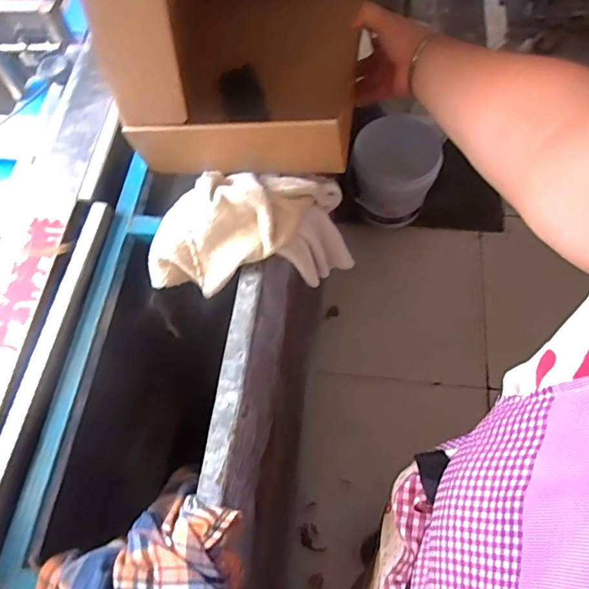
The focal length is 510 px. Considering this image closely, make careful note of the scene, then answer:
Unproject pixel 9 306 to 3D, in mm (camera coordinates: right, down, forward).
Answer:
(-317, 13, 566)

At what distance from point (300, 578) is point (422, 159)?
118.4 centimetres

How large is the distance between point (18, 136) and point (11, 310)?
71.4 cm

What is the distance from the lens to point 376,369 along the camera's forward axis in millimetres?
1496

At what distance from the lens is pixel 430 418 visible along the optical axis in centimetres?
144.9

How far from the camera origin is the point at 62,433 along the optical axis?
1.723 ft

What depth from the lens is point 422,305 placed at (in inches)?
64.14

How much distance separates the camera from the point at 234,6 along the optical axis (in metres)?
0.83

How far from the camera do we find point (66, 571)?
0.46 meters

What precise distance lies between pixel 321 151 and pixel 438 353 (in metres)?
1.07

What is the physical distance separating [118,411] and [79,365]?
1.343 feet

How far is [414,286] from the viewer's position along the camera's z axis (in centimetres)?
165.2

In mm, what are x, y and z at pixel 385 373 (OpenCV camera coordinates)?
(267, 231, 1488)

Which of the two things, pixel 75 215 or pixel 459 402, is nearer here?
pixel 75 215

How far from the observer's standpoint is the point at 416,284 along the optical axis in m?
1.66

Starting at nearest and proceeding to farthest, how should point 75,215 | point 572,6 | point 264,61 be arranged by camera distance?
point 75,215 → point 264,61 → point 572,6

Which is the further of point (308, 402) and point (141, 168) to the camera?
point (308, 402)

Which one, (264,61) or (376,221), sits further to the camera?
(376,221)

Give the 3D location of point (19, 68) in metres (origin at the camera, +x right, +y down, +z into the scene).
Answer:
(-0.637, -0.523, 1.176)

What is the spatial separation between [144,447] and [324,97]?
2.404 feet

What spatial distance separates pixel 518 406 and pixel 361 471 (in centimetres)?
115.9

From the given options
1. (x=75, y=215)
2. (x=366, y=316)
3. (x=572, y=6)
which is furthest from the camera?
(x=572, y=6)

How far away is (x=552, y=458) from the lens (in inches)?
10.38
